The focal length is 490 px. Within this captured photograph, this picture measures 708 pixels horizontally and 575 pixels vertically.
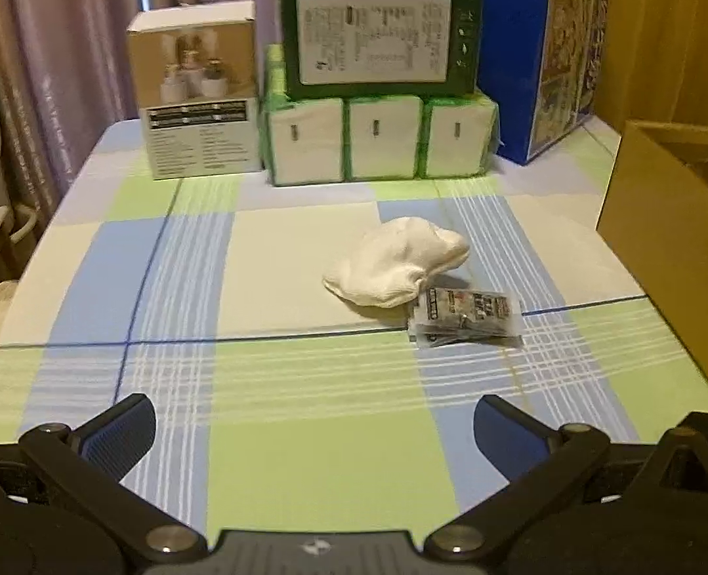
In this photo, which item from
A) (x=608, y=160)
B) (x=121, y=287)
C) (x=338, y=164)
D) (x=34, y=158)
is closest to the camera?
(x=121, y=287)

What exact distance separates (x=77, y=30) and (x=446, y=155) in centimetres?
128.3

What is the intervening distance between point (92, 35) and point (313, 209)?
1209 millimetres

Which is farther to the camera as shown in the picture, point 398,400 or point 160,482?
point 398,400

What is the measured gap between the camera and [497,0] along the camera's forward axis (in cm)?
47.0

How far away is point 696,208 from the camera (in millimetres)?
321

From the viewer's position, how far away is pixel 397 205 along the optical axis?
1.632ft

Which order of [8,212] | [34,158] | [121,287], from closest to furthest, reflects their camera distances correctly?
[121,287], [8,212], [34,158]

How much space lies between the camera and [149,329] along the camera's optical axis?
361 mm

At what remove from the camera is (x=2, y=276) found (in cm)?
110.9

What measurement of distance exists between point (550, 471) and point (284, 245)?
1.262 ft

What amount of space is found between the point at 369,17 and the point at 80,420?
424 millimetres

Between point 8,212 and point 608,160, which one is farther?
point 8,212

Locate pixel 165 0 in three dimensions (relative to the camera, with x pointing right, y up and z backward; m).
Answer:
(-0.519, 0.816, -1.140)

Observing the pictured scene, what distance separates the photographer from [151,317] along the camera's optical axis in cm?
37.1

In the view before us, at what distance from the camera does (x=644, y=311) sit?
0.390 meters

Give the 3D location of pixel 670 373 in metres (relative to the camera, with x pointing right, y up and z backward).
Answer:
(0.260, -0.070, -0.337)

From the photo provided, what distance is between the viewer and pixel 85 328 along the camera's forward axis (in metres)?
0.358

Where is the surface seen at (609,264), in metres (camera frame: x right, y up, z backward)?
(0.253, 0.022, -0.438)

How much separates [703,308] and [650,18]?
0.641 m

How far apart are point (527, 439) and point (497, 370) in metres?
0.248

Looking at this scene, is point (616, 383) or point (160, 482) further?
point (616, 383)

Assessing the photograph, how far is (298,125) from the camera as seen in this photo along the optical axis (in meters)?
0.474
